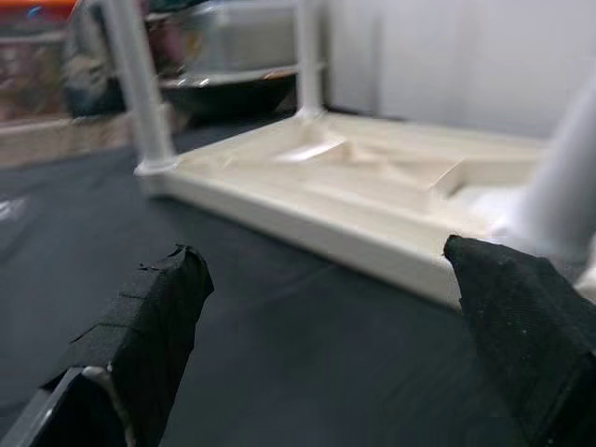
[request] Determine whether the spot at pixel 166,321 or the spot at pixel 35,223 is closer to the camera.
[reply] spot at pixel 166,321
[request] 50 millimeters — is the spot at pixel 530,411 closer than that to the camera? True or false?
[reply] false
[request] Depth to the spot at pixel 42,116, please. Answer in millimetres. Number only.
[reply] 953
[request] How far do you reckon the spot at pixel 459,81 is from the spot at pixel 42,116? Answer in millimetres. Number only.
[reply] 969
